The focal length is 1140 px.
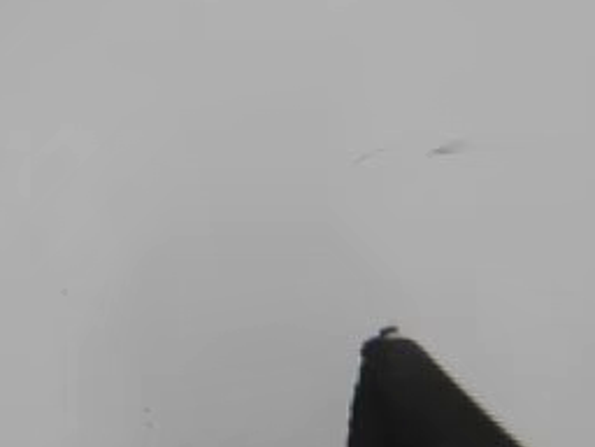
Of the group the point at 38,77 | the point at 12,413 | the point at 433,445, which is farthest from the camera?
the point at 38,77

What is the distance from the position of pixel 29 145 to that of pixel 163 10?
0.076 m

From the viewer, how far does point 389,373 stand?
111mm

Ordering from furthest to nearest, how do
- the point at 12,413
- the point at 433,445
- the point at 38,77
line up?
the point at 38,77, the point at 12,413, the point at 433,445

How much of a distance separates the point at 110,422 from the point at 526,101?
7.28 inches

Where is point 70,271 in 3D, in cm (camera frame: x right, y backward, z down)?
(-7.2, -35.7, 1.5)

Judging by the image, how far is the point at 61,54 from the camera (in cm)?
40.0

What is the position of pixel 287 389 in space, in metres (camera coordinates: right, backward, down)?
(-0.003, -0.344, 0.050)

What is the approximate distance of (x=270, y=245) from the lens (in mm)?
369

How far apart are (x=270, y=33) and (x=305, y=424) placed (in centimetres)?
14.9

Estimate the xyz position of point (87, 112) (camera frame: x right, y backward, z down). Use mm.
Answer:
(-73, -389, -38)

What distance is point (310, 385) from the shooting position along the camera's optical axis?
0.346 meters

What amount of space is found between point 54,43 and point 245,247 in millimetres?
107

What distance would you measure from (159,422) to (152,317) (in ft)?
0.112

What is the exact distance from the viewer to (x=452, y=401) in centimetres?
10.6

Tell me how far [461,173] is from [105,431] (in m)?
0.148

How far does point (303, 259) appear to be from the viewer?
1.206 ft

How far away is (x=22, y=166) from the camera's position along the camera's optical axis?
0.375 meters

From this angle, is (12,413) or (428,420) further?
(12,413)

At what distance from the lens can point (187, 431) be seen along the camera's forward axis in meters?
0.334

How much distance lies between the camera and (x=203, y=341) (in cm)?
34.9

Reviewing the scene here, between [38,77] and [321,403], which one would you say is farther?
[38,77]

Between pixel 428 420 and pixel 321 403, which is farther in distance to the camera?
pixel 321 403
